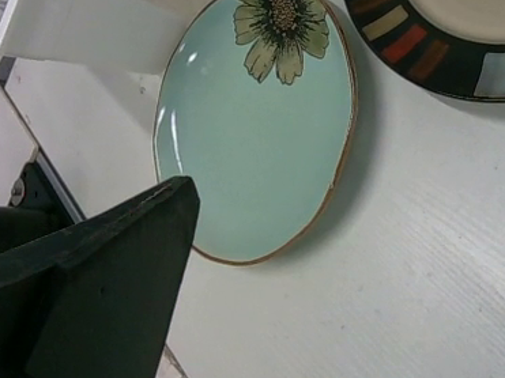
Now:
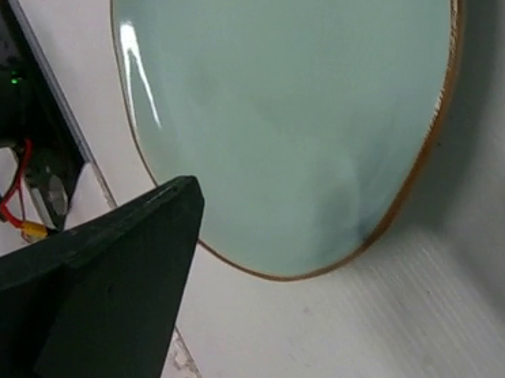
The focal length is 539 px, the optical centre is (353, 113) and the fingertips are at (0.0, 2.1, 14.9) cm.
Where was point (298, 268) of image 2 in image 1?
[273, 247]
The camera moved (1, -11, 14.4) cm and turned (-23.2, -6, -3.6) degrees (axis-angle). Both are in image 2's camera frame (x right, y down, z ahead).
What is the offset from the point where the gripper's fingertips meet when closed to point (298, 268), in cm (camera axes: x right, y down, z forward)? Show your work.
Same point in image 1: (273, 247)
Lens distortion: small
Without the rotation = (273, 247) rotated by (23.2, 6, 3.6) degrees = (330, 22)
Disparity in y = 22 - 268 = -246 px
Pixels from centre = 22 - 113 = -91 px
Depth = (focal length · move down - pixels from centre · move ahead) / disparity = (539 · (-11) - (-91) · 14.4) / (-246) = (-5929 - (-1310.4)) / (-246) = -4618.6 / (-246) = 18.8 cm
Right of the camera = (x - centre x) · depth / focal length = (298 - 353) · 18.8 / 539 = -1.9 cm
Down from the camera = (y - centre y) · depth / focal length = (268 - 113) · 18.8 / 539 = 5.4 cm
Offset = (right, down, depth) - fingertips = (-1.9, 5.4, 18.8) - (0.0, 2.1, 14.9) = (-1.9, 3.3, 3.9) cm
Between the fingers? no
